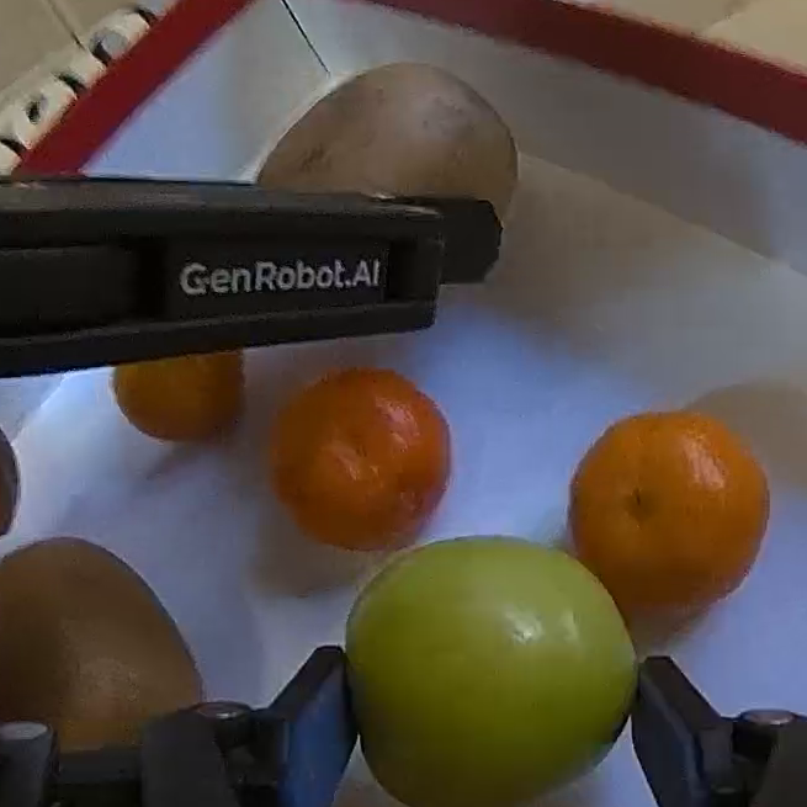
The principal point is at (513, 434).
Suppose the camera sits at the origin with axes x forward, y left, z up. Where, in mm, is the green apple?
107, 2, -25

